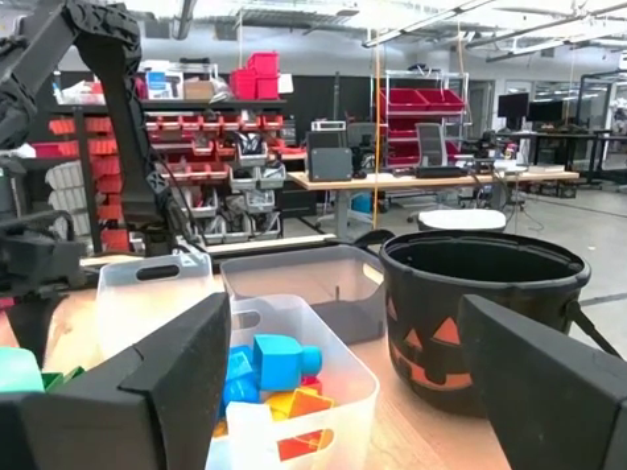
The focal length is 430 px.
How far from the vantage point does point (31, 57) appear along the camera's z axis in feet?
1.386

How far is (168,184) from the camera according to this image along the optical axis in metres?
0.700

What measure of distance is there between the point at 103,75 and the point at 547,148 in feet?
17.863

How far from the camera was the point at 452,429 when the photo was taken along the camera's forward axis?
355mm

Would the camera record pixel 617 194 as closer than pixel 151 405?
No

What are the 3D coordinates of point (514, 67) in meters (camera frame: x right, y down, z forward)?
(2.374, -1.977, 5.092)

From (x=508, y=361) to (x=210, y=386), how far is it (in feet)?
0.197

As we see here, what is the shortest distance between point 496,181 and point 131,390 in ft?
9.044

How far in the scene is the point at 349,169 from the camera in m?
2.390

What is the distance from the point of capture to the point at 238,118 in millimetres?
2226

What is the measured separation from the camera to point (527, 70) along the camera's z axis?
5.121 metres

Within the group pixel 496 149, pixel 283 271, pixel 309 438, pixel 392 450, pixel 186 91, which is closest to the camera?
pixel 309 438

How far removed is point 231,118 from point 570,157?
14.503ft

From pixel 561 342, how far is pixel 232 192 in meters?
2.285

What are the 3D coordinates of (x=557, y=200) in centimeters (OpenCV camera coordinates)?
(294.4, -42.1, 517.6)

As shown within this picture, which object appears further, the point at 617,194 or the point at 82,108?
the point at 617,194

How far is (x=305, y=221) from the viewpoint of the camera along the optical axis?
3633mm

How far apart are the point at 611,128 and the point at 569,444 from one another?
6.200 m

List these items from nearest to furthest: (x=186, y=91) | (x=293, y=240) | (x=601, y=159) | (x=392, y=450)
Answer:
(x=392, y=450) → (x=293, y=240) → (x=186, y=91) → (x=601, y=159)

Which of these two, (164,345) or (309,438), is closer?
(164,345)

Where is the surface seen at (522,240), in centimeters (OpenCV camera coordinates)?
(21.5, 0.6, 44.2)

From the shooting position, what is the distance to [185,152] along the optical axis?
2.267 meters

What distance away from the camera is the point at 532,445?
0.253 feet
